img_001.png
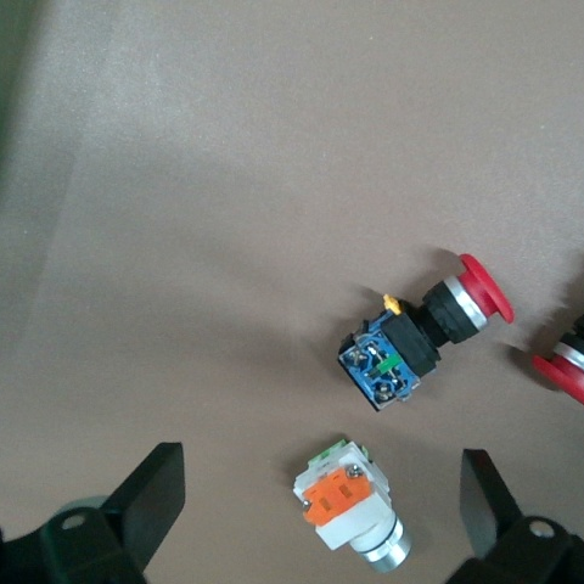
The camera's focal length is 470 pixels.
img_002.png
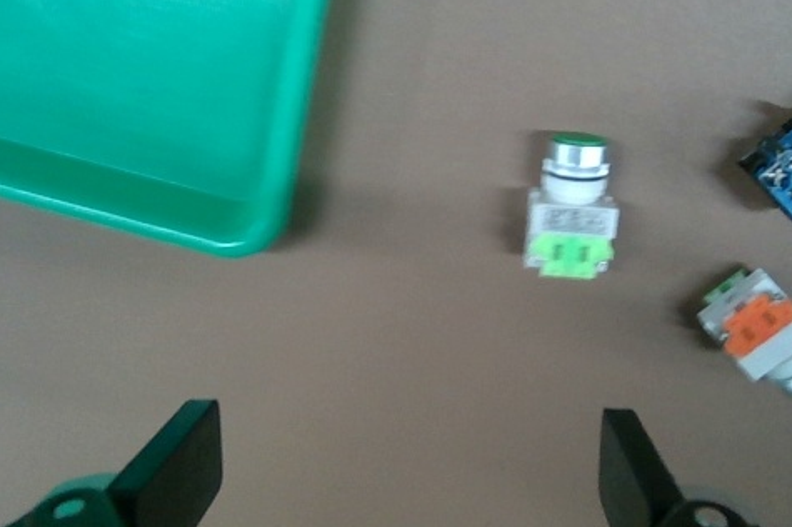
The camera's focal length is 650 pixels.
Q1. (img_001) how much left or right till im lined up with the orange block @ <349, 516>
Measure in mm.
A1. 9 to the right

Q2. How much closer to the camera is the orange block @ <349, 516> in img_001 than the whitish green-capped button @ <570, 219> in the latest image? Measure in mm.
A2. 60

